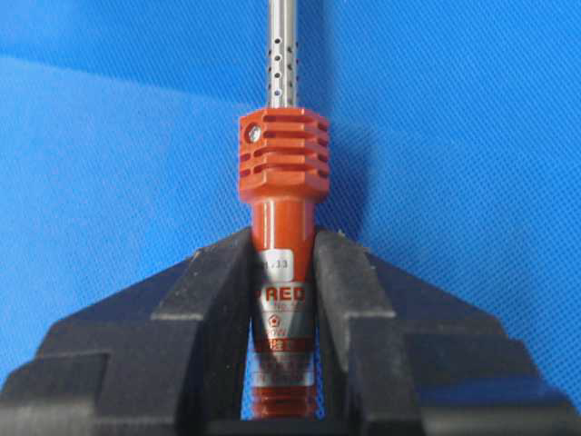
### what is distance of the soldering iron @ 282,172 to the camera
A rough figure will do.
15 centimetres.

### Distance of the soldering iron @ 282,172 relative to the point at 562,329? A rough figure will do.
8 centimetres.

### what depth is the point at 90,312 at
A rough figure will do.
9 centimetres.

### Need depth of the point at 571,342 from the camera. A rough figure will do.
15 centimetres.

